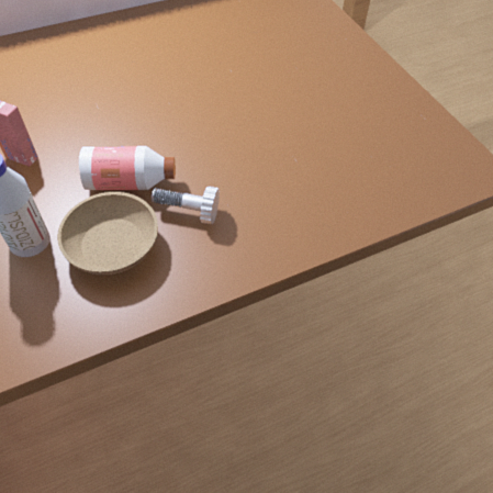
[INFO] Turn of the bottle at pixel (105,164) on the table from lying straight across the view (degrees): 2 degrees
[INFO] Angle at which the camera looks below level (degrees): 55 degrees
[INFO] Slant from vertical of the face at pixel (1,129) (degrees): 0 degrees
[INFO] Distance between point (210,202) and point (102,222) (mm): 146 mm
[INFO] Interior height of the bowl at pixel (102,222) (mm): 27 mm
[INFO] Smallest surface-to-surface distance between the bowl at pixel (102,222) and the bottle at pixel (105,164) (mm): 18 mm
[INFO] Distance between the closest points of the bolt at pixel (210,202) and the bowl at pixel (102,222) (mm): 13 mm
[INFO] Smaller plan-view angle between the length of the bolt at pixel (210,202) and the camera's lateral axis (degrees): 12 degrees
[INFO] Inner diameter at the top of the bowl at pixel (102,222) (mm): 113 mm
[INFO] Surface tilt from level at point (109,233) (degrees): 0 degrees
